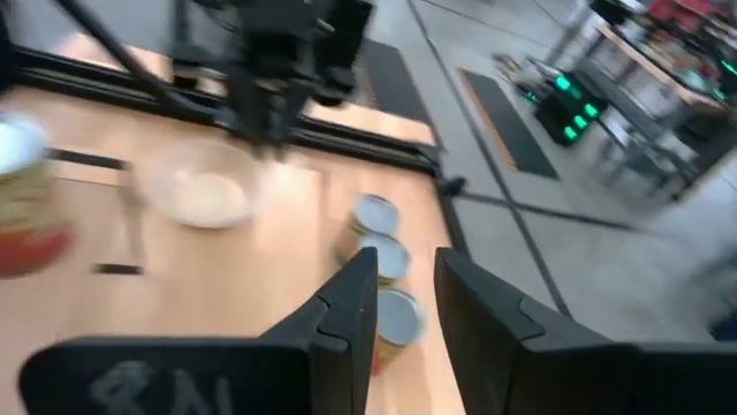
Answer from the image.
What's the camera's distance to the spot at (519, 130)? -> Around 3.40 metres
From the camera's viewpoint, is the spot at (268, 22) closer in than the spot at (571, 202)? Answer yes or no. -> Yes
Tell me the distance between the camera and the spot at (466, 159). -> Around 2.68 metres
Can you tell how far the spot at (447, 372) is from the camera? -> Around 0.49 metres
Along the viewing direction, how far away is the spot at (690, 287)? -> Around 2.54 metres
